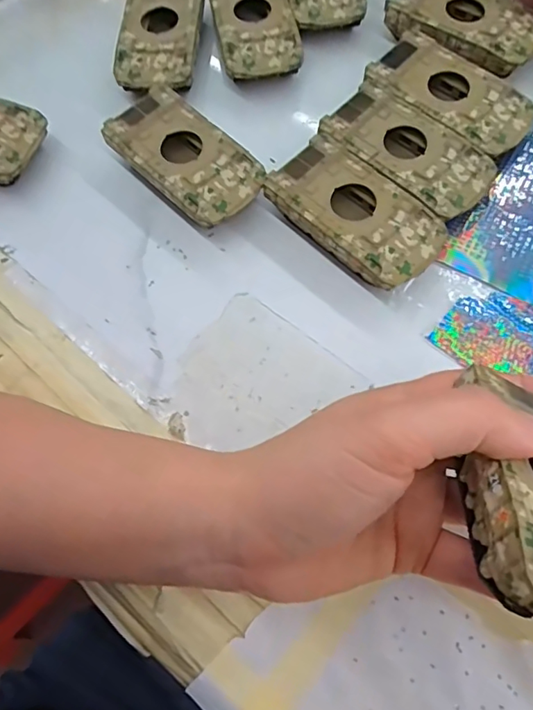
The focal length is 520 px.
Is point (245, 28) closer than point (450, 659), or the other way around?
point (450, 659)

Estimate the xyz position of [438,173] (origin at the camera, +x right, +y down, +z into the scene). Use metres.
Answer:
(0.095, -0.100, 0.285)

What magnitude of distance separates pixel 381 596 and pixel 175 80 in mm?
313

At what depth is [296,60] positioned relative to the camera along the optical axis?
32.9cm

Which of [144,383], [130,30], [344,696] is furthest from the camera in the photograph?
[130,30]

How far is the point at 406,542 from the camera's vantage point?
0.643ft

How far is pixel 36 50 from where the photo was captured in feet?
1.21

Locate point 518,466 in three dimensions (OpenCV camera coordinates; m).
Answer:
(0.079, 0.035, 0.162)

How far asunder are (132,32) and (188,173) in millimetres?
123

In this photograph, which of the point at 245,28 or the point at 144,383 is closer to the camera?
the point at 144,383

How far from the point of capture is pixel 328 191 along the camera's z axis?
0.933 ft

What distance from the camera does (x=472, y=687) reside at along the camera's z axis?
0.710ft

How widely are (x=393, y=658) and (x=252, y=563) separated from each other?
0.323ft

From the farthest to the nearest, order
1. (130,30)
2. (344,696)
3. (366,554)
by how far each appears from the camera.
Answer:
(130,30) > (344,696) > (366,554)

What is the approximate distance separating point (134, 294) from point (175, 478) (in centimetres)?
13.9

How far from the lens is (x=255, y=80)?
1.121 feet

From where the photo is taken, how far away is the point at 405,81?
12.21 inches

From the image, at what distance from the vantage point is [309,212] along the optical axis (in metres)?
0.28

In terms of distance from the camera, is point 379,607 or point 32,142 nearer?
point 379,607

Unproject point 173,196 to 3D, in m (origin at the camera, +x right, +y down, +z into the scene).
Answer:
(-0.052, -0.089, 0.290)

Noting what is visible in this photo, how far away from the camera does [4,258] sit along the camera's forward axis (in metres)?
0.30

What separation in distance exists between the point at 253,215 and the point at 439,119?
0.395 ft

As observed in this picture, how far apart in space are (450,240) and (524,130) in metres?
0.08
